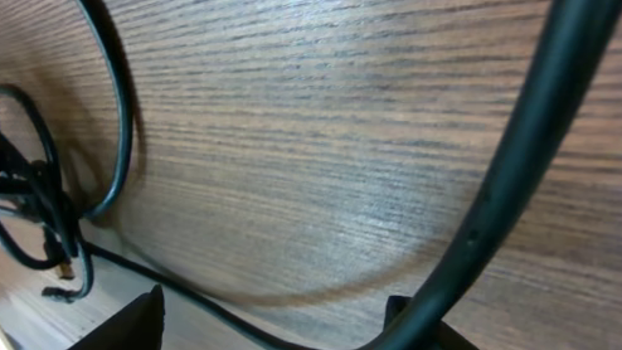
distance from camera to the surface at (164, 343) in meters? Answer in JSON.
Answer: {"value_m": 0.257}
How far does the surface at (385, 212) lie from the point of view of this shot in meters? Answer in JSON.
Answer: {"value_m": 0.113}
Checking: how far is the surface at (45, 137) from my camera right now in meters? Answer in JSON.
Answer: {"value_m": 0.208}
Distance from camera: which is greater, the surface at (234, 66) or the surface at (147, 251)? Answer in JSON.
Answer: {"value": "surface at (147, 251)"}
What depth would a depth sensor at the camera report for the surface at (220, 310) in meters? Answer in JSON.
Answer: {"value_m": 0.188}
